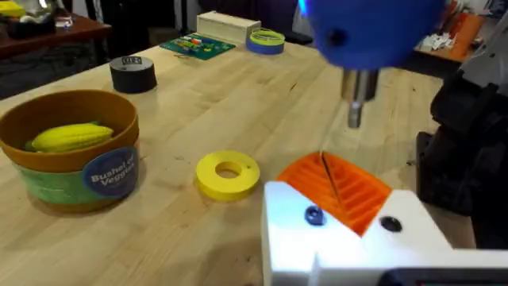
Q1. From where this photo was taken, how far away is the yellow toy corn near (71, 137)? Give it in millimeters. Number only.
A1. 340

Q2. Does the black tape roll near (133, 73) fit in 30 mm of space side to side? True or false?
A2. False

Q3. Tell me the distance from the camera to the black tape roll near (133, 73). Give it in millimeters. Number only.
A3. 564

